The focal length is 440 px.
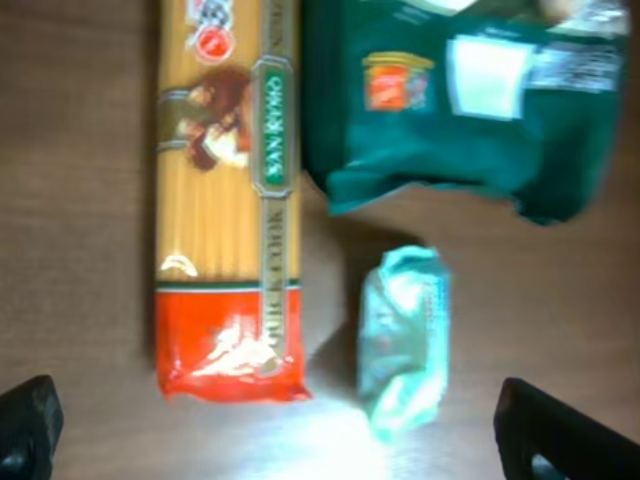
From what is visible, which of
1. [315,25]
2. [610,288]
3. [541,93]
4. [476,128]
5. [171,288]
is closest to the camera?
[171,288]

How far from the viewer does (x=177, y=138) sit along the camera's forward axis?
0.228m

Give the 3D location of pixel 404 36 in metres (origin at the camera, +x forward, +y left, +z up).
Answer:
(0.238, -0.044, 0.108)

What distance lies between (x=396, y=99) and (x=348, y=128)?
3.1 cm

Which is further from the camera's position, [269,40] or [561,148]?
[561,148]

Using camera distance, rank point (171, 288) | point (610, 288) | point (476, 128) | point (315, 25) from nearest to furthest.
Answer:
point (171, 288)
point (315, 25)
point (476, 128)
point (610, 288)

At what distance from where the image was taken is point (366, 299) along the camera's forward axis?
0.280 m

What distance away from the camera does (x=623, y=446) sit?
0.226ft

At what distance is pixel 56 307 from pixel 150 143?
10.6 cm

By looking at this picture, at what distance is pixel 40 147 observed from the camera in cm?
22.6

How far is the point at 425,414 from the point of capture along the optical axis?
0.277 meters

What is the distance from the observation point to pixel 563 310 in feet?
1.232

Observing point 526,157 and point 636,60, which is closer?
point 526,157

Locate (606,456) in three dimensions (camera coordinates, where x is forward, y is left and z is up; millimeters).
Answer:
(68, -41, -31)

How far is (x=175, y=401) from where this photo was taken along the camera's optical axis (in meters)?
0.251

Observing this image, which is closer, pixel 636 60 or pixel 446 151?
pixel 446 151

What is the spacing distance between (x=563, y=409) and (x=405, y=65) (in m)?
0.201

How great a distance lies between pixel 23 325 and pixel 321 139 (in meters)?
0.192

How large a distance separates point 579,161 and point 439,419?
198mm

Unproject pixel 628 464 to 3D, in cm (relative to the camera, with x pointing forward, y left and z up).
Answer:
(6.5, -4.3, -3.1)

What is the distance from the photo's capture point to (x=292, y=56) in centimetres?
25.6

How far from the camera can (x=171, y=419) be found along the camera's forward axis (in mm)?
250
